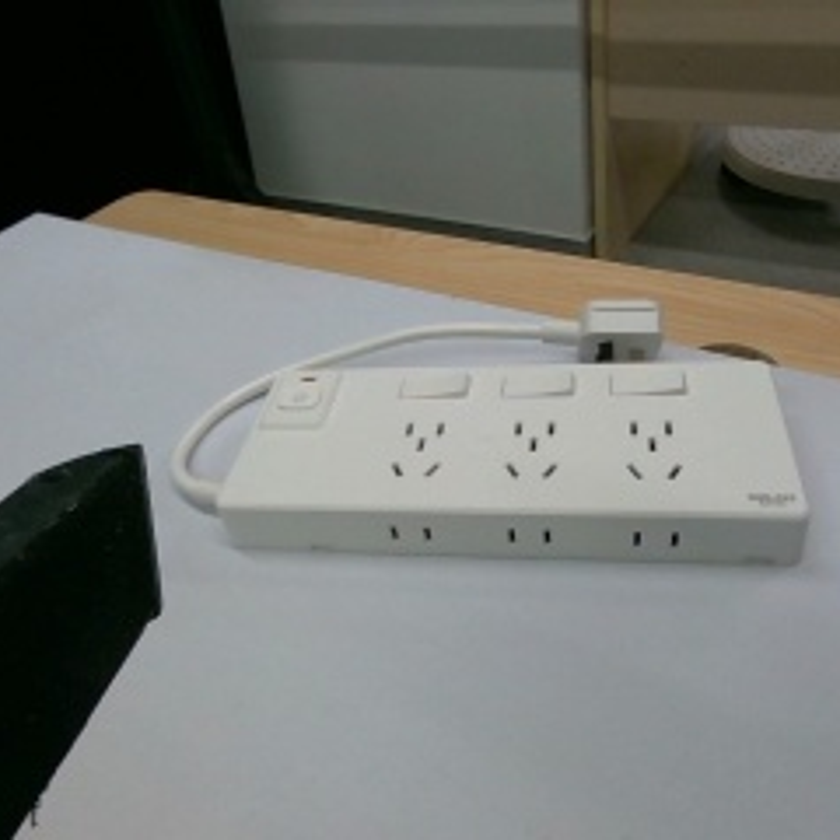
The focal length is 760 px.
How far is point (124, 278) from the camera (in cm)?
51.6
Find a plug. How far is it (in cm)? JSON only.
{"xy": [621, 323], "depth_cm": 33.0}
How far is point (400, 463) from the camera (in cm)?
29.3
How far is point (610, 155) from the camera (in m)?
1.492
